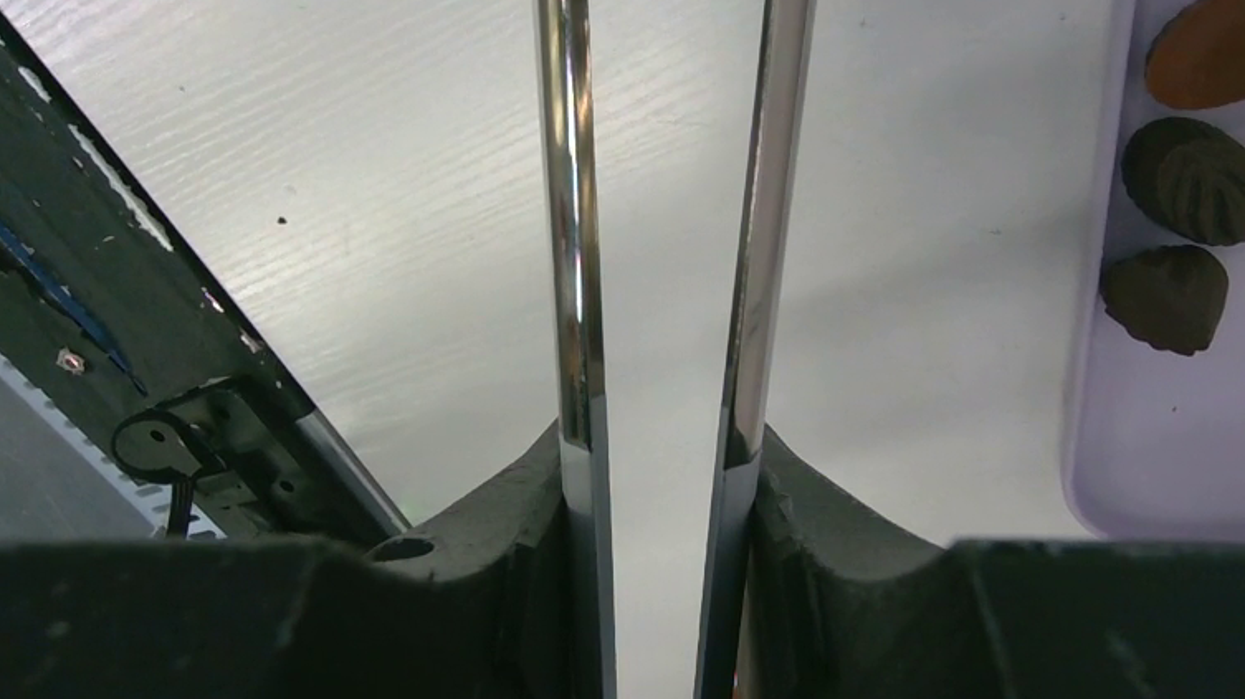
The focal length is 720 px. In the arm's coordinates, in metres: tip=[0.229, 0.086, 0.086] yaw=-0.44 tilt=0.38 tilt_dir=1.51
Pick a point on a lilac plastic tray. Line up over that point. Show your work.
Lilac plastic tray: at (1224, 435)
Spot straight below the gripper: (701, 252)
Offset right in the picture ≈ 0.163 m
Offset up in the picture ≈ -0.047 m
Picture right, in the arm's axes = (cos(yaw), sin(yaw)) = (cos(-0.44), sin(-0.44)) = (0.905, -0.426)
Picture up, in the arm's axes = (-sin(yaw), cos(yaw)) = (0.426, 0.905)
Move = offset right · picture right + offset up · picture up = 0.163 · (0.905, -0.426) + (-0.047) · (0.426, 0.905) = (0.127, -0.112) m
New position = tip + move = (0.229, 0.086) + (0.127, -0.112) = (0.356, -0.026) m
Length of the move = √(0.127² + (-0.112)²) = 0.169 m
Lined up already (within 0.02 m)? 0.169 ≥ 0.02, so no
